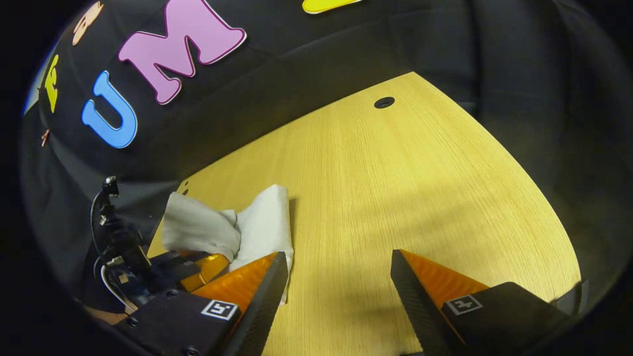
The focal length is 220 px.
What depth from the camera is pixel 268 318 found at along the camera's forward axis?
0.093 m

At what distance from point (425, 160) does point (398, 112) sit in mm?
178

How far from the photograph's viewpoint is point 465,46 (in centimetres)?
35.3

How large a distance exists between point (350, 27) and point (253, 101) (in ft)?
1.202

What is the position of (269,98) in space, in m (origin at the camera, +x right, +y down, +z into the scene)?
(-0.143, -0.263, 0.585)

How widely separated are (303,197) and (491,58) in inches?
23.31

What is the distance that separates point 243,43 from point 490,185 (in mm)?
616

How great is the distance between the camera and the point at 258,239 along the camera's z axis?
0.347m

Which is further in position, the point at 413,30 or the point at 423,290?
the point at 413,30

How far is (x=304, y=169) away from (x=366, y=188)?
0.567 feet

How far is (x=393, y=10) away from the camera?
13.77 inches

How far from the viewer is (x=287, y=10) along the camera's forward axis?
0.353 m

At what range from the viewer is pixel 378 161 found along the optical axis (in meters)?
0.361

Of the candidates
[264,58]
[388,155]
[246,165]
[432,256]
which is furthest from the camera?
[246,165]

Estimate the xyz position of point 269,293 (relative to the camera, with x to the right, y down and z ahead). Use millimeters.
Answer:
(-28, 75, 104)

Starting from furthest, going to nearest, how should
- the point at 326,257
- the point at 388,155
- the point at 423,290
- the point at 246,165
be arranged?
the point at 246,165
the point at 388,155
the point at 326,257
the point at 423,290

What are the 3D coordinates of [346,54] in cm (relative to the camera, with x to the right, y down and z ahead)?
(7.5, -37.0, 47.4)

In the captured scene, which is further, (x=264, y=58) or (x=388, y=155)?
(x=264, y=58)

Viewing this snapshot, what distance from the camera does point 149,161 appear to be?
2.388 feet

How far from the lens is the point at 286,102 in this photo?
602mm

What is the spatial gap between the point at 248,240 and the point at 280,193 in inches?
4.51

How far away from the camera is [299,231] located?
1.149 ft

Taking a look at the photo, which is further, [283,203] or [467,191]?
[283,203]
